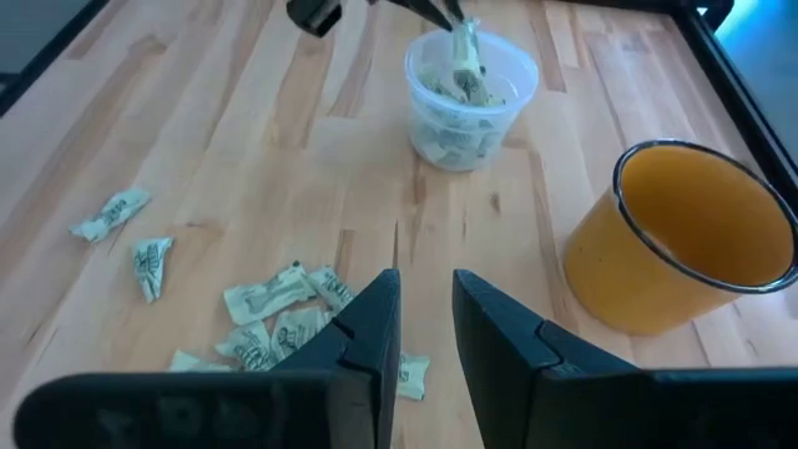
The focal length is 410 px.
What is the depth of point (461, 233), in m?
0.331
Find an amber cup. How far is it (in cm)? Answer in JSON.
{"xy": [682, 241], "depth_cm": 30.3}
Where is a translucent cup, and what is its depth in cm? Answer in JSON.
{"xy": [458, 131], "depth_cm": 31.3}
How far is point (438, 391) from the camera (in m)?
0.262
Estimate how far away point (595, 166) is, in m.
0.387
